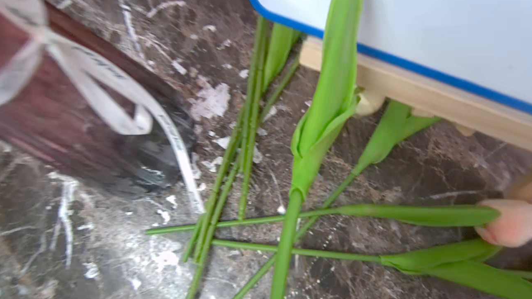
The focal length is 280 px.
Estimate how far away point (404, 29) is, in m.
0.131
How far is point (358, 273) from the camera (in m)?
0.239
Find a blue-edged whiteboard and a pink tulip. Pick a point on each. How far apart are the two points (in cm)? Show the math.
Blue-edged whiteboard: at (521, 8), depth ≈ 11.1 cm
Pink tulip: at (513, 230), depth ≈ 20.5 cm
Difference across the image ≈ 13.1 cm
Depth difference = 20.5 − 11.1 = 9.4 cm
Straight-line distance = √(difference across the image² + depth difference²) = √(13.1² + 9.4²) = 16.1 cm
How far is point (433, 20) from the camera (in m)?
0.124
